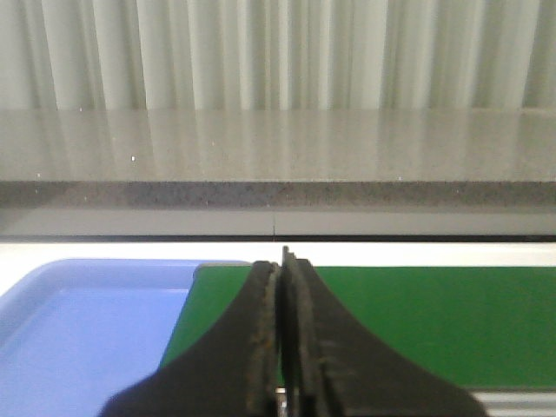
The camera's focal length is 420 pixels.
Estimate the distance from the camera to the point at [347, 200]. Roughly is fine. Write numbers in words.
twenty-three inches
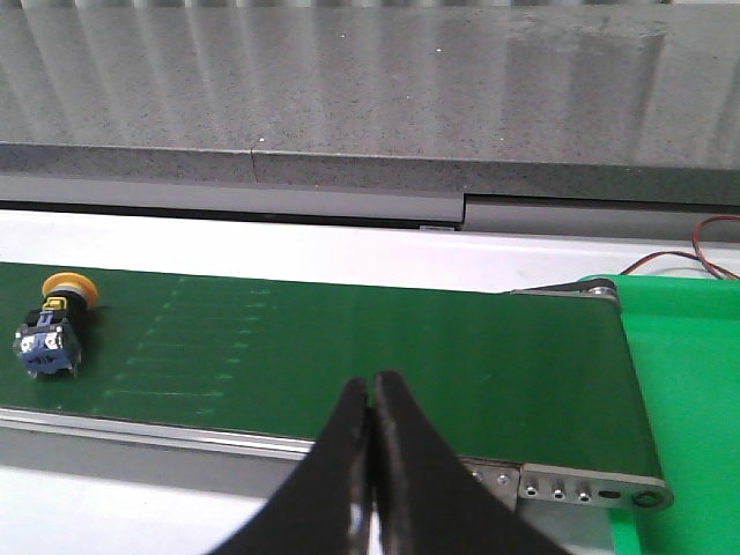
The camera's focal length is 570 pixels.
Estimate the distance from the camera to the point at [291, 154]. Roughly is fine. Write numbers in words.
twenty-four inches
